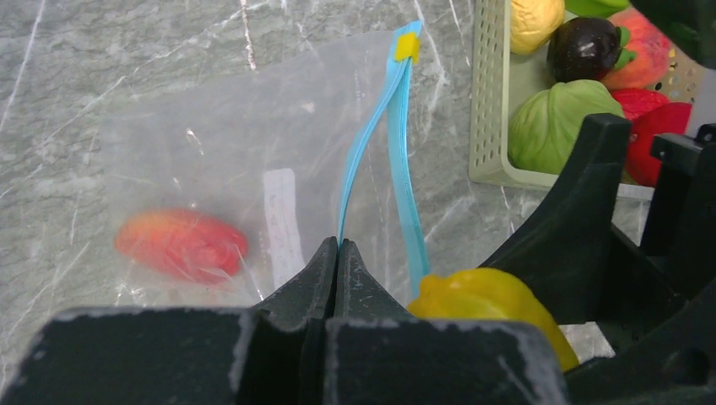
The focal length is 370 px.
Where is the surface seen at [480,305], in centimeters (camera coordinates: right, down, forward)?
(4.4, 3.6, 12.9)

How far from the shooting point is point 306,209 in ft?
1.144

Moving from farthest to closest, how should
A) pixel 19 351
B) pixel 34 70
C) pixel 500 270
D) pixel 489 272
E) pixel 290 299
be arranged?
pixel 34 70 → pixel 19 351 → pixel 500 270 → pixel 489 272 → pixel 290 299

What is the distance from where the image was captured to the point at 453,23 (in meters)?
0.398

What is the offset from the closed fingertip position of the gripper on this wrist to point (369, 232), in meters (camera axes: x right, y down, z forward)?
(0.018, 0.009, 0.206)

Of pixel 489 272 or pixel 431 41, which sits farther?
pixel 431 41

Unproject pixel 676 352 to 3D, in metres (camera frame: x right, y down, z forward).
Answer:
(0.077, 0.035, 0.086)

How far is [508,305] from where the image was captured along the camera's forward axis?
13.2 centimetres

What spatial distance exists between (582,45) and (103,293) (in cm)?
48.2

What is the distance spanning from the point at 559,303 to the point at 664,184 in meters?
0.066

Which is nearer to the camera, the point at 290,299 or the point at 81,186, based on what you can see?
the point at 290,299

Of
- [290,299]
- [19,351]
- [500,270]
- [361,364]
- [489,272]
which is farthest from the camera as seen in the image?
[19,351]

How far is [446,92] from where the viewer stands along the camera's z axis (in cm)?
38.6

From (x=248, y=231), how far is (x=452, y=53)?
0.284m

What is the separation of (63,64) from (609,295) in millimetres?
452

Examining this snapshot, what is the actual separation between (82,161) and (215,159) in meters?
0.115

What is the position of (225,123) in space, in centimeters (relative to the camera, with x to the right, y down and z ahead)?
(-12.6, -7.8, 34.7)

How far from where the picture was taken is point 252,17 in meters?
0.363

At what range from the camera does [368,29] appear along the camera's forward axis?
381mm

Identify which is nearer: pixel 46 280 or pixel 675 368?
pixel 675 368

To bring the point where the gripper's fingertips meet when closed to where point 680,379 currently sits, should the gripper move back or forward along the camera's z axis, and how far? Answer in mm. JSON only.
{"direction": "back", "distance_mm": 66}

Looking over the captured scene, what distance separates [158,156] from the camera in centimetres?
33.4

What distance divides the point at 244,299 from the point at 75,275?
145mm

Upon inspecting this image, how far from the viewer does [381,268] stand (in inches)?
13.88

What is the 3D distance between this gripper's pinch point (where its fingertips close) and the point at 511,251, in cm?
7.6

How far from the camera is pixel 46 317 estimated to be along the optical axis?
0.305 meters

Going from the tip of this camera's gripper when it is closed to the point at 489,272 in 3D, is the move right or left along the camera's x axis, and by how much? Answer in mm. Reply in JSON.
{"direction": "right", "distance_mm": 58}
